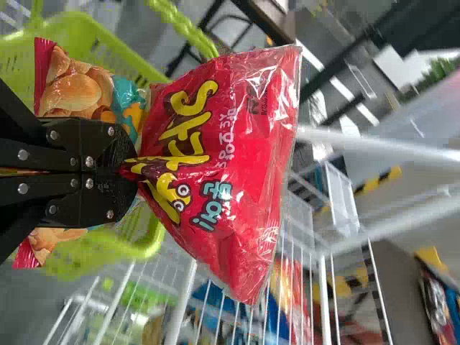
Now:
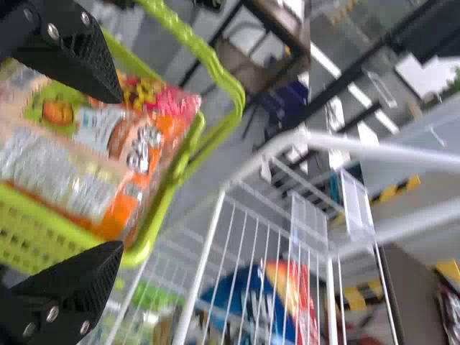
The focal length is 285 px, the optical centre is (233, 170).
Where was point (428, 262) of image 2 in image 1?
[411, 250]
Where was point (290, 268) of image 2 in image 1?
[283, 266]
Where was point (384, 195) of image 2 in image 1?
[367, 185]
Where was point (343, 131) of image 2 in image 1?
[327, 124]
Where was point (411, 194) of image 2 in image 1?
[393, 184]
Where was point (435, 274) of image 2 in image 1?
[416, 260]
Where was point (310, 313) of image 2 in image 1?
[303, 310]
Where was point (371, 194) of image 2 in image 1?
[355, 185]
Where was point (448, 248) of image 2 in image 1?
[428, 236]
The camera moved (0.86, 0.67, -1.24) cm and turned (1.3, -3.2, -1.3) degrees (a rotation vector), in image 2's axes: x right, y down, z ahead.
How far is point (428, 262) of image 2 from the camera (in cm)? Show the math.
Match in image 1: (411, 250)
Lens distortion: small
Without the rotation = (411, 250) rotated by (-1.3, 3.2, 1.3) degrees = (433, 265)
Shift in x = 433 - 428 = 5 px, too small to triangulate
Estimated depth: about 140.6 cm
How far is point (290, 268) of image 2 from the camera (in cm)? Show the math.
Match in image 1: (283, 266)
Lens distortion: small
Without the rotation = (283, 266) rotated by (-1.3, 3.2, 1.3) degrees = (298, 276)
Shift in x = 298 - 290 = 8 px, too small to triangulate
Estimated depth: about 46.8 cm
